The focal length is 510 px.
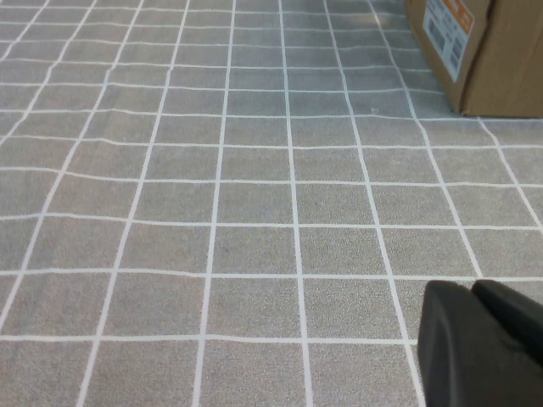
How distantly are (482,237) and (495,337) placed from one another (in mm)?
231

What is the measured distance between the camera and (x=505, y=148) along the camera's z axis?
36.4 centimetres

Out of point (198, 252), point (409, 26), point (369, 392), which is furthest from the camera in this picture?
point (409, 26)

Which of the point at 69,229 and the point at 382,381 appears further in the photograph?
the point at 69,229

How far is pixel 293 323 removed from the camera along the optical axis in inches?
9.94

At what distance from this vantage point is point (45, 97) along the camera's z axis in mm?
399

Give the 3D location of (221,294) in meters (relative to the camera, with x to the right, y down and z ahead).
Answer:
(-0.024, 0.041, 0.264)

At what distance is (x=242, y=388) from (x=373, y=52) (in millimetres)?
347

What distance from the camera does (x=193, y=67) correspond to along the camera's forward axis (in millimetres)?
442

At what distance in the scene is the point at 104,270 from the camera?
0.900 ft

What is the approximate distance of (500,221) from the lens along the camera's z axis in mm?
310

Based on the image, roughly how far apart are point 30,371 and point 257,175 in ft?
0.568

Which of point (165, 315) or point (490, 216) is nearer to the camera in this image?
point (165, 315)

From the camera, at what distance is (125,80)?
42.1cm

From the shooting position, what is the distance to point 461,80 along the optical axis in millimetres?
380

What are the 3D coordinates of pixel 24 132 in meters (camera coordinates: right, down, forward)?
(-0.171, -0.058, 0.364)

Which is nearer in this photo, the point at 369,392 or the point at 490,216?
the point at 369,392

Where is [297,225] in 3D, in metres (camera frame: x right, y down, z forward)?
(0.017, 0.006, 0.303)

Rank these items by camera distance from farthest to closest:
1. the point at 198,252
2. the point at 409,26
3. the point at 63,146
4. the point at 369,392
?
the point at 409,26 → the point at 63,146 → the point at 198,252 → the point at 369,392

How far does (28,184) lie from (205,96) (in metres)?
0.151

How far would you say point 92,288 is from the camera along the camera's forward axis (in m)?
0.265

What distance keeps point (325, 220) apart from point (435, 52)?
217 mm

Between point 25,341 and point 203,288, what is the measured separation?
0.281 feet
